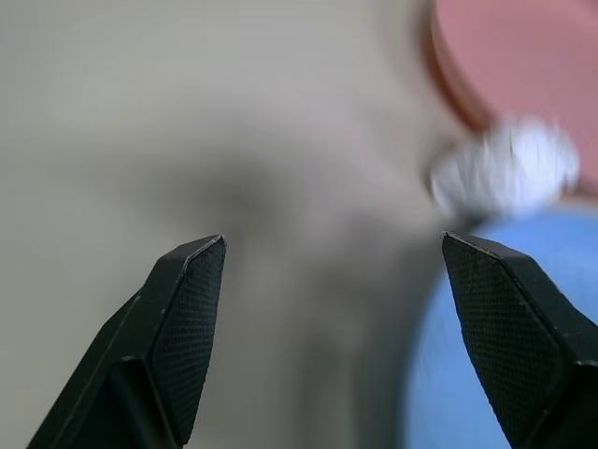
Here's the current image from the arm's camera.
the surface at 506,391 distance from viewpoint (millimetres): 69
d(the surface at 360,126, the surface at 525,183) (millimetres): 81
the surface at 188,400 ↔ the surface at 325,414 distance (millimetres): 69
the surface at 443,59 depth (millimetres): 206
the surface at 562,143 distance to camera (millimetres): 160
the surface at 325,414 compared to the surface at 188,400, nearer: surface at 188,400
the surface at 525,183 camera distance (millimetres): 156
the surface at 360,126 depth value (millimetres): 192
